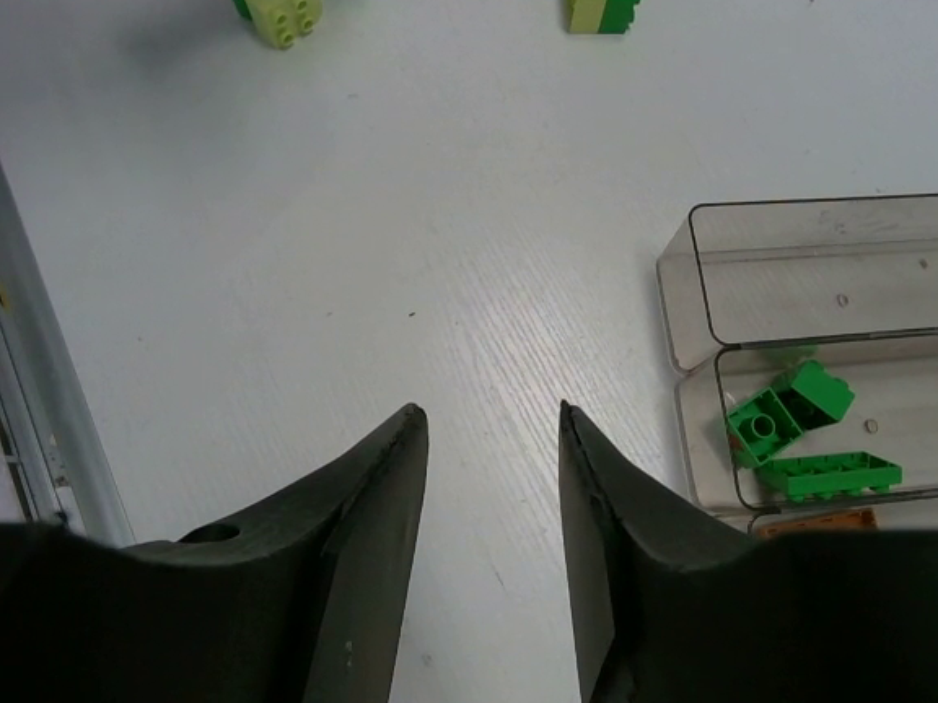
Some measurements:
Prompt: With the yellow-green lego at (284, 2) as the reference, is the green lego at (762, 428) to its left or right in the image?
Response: Right

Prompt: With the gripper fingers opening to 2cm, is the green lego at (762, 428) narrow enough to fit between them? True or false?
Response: False

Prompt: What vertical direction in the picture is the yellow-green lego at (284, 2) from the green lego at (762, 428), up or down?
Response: Up

